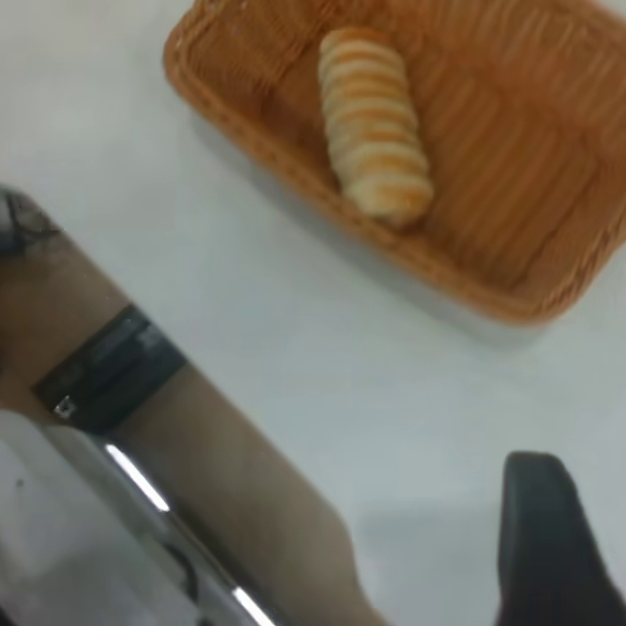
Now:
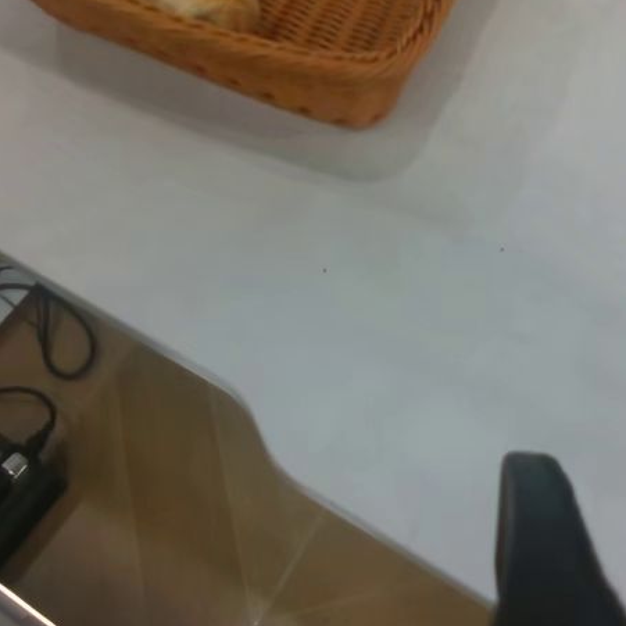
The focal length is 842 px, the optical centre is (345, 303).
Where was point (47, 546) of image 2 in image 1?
[167, 409]
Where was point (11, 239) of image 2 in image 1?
[188, 346]
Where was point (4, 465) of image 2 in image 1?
[139, 336]
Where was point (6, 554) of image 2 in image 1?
[132, 407]
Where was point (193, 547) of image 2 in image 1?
hidden
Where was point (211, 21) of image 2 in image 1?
[386, 225]
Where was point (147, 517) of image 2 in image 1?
hidden
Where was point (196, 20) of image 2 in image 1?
[373, 223]
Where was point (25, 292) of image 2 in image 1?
hidden
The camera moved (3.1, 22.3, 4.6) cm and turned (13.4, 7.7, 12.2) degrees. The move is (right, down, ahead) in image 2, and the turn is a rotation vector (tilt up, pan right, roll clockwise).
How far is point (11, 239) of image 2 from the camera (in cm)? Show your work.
In image 1: (188, 346)
Lens distortion: small
Corrected for the turn = (188, 346) rotated by (-13.4, -7.7, -12.2) degrees = (93, 602)
Disparity in y = 602 - 239 = 363 px
Pixels from centre = 602 - 303 = 299 px
Depth = (focal length * move down - pixels from centre * move ahead) / disparity = (842 * 22.3 - 299 * 4.6) / 363 = (18776.6 - 1375.4) / 363 = 17401.2 / 363 = 47.9 cm
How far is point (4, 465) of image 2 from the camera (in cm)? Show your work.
In image 1: (139, 336)
Lens distortion: small
Corrected for the turn = (139, 336) rotated by (-13.4, -7.7, -12.2) degrees = (37, 604)
Disparity in y = 604 - 465 = 139 px
Pixels from centre = 604 - 303 = 301 px
Depth = (focal length * move down - pixels from centre * move ahead) / disparity = (842 * 22.3 - 301 * 4.6) / 139 = (18776.6 - 1384.6) / 139 = 17392 / 139 = 125.1 cm
